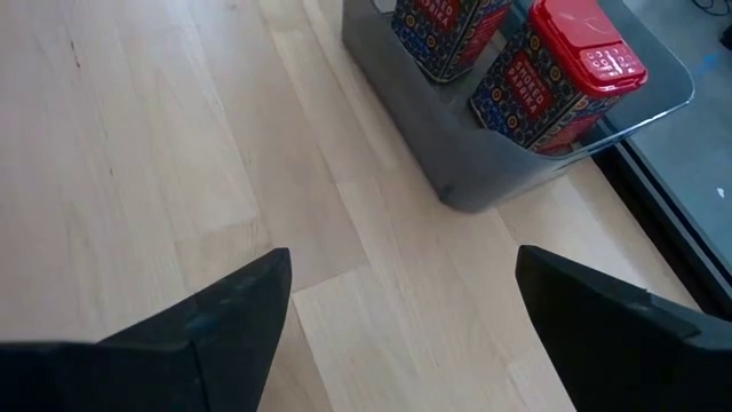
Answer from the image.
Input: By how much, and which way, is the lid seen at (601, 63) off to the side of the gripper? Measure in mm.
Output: 112 millimetres to the right.
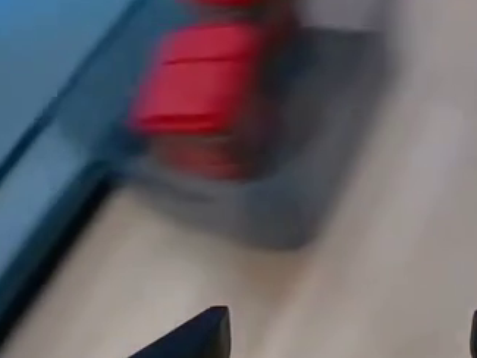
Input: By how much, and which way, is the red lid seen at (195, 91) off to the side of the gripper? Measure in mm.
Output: 58 millimetres to the left.
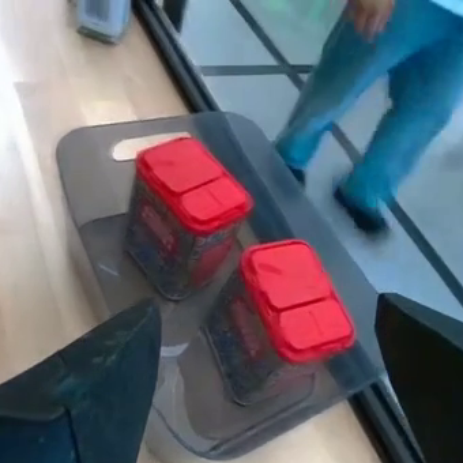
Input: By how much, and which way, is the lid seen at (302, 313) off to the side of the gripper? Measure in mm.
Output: 30 millimetres to the right.
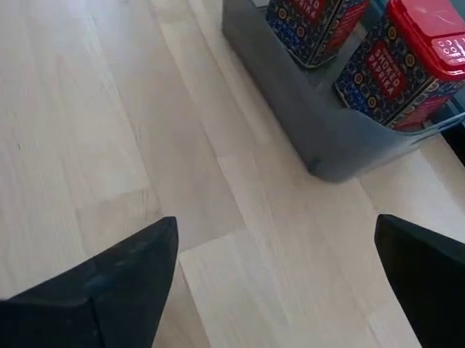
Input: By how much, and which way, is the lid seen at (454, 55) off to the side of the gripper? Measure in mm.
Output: 113 millimetres to the right.
